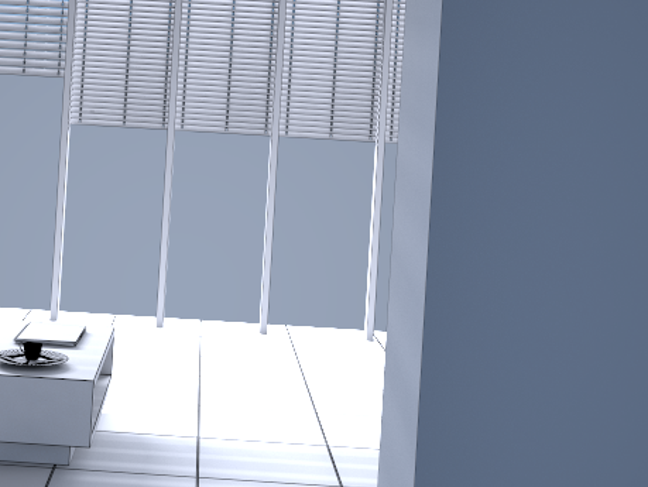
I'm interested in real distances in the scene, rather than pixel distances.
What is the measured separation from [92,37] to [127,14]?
29cm

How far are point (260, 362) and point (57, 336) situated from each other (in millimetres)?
2023

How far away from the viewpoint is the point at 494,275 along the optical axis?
234cm

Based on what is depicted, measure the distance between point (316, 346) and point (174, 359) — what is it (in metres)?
1.13

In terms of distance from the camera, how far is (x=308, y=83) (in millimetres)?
8546

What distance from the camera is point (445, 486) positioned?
7.80 ft

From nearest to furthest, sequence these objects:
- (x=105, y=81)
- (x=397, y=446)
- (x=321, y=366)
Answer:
(x=397, y=446), (x=321, y=366), (x=105, y=81)

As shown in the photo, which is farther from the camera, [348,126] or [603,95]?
[348,126]

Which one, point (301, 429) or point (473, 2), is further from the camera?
point (301, 429)

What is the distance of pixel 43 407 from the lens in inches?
205

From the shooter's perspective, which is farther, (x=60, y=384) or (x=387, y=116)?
(x=387, y=116)

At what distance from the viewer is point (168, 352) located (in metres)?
7.76

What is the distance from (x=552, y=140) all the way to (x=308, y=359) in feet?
18.6

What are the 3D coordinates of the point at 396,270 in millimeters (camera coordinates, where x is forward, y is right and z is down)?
(2254, 125, 45)

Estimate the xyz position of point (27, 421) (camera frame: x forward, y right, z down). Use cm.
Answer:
(520, -123, 74)

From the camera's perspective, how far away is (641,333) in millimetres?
2379

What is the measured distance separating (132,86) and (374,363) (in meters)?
2.47

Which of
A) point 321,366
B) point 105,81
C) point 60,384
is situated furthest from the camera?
point 105,81

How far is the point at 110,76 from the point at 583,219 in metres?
6.46

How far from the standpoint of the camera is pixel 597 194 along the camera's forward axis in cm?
234

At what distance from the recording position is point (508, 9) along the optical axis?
2.29 metres

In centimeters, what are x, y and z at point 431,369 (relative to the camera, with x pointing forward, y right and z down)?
(235, 19, 22)

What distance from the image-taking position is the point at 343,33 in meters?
8.53
